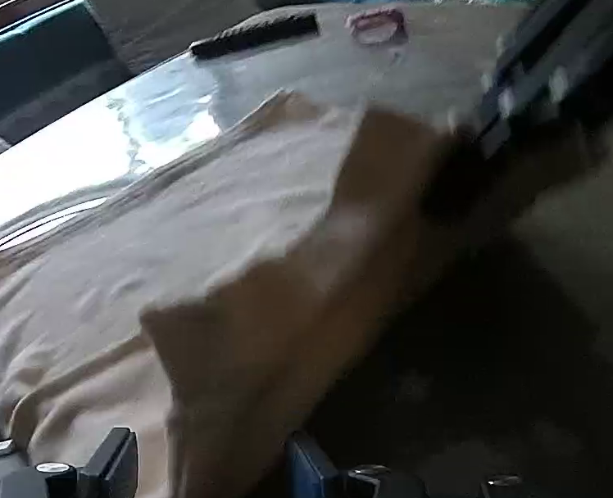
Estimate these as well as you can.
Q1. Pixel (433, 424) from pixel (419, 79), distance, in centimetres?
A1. Looks like 35.4 cm.

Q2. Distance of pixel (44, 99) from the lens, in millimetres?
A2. About 1877 mm from the camera.

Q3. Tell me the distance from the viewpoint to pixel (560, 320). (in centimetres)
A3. It's 23.4 cm away.

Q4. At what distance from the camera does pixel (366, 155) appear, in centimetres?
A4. Its depth is about 21.2 cm.

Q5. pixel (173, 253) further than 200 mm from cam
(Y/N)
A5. Y

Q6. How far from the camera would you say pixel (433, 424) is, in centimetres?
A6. Around 20.7 cm.

